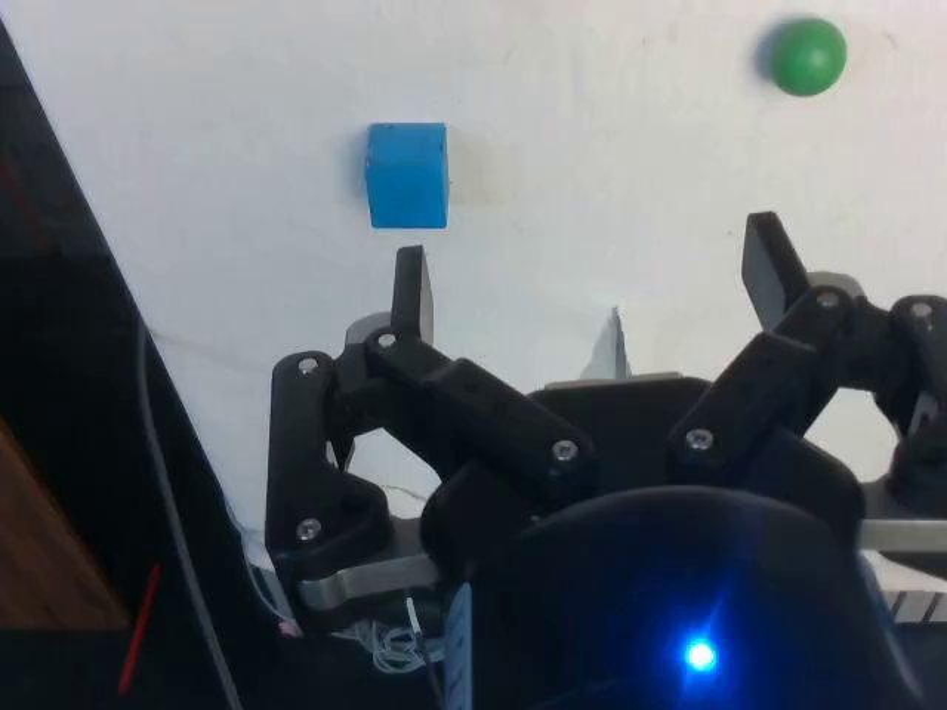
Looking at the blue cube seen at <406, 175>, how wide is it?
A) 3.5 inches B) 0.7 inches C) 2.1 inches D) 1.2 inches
C)
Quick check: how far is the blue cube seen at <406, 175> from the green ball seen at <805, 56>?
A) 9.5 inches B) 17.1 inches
A)
